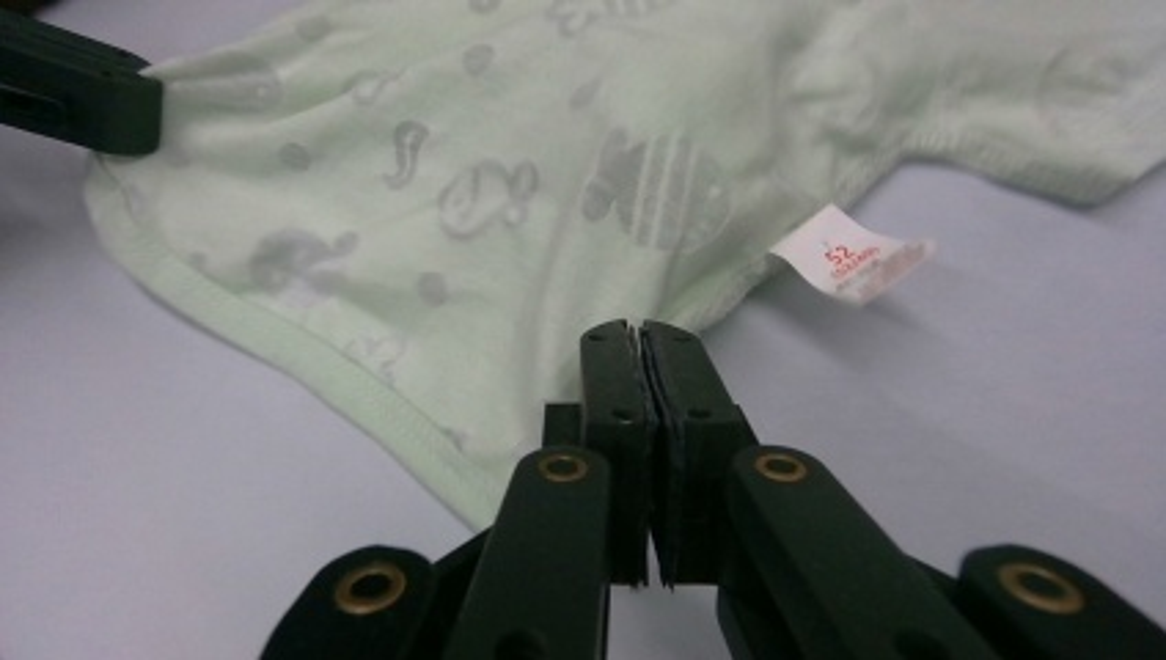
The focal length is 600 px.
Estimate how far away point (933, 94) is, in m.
0.153
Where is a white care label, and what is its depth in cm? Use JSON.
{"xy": [851, 257], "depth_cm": 10.7}
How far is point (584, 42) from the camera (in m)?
0.170
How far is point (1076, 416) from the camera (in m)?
0.113
